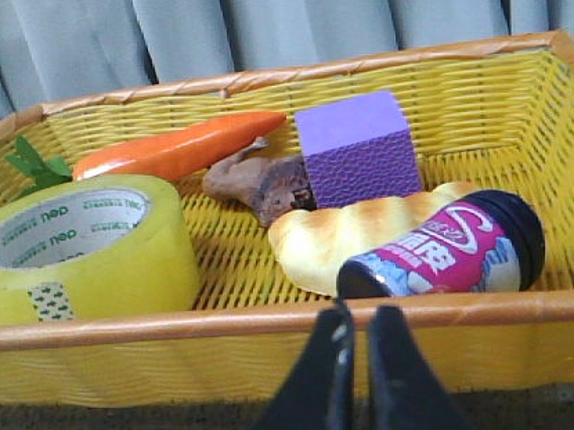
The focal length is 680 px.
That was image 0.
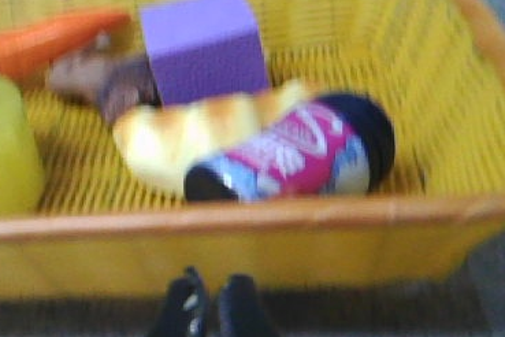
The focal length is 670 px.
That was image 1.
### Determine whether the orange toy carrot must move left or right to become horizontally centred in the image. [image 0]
right

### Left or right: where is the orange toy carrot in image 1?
left

